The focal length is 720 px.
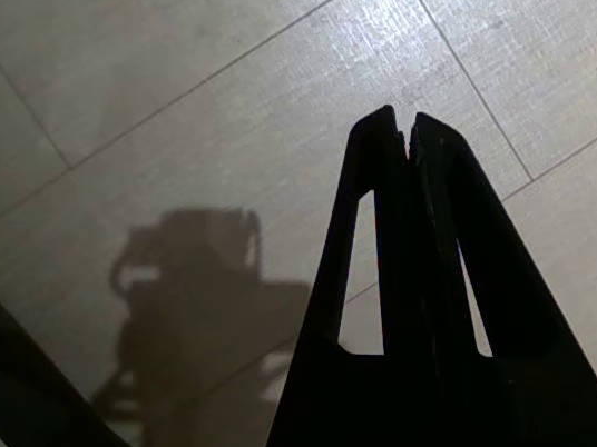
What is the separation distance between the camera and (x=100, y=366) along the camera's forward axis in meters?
0.568

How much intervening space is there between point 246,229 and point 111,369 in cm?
14.9

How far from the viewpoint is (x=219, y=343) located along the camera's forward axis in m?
0.564

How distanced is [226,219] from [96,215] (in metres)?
0.096

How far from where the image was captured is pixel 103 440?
1.886ft

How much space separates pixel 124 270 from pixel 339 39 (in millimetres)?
236

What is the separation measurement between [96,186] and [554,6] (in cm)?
36.7

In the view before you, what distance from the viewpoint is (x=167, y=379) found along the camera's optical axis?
1.870ft

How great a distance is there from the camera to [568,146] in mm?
533

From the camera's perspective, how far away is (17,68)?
1.737 feet

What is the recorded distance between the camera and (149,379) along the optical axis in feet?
1.870

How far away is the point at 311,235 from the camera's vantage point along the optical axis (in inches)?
21.66

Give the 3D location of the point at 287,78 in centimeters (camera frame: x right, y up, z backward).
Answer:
(-0.7, 10.8, -52.8)

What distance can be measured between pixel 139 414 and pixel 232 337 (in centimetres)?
9.3

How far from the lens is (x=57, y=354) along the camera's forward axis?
0.567m

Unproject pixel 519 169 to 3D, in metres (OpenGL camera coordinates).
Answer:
(0.169, 0.042, -0.538)

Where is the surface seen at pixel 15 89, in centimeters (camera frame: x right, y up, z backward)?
(-20.6, 9.9, -53.2)

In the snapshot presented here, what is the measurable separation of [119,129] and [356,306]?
0.223 meters
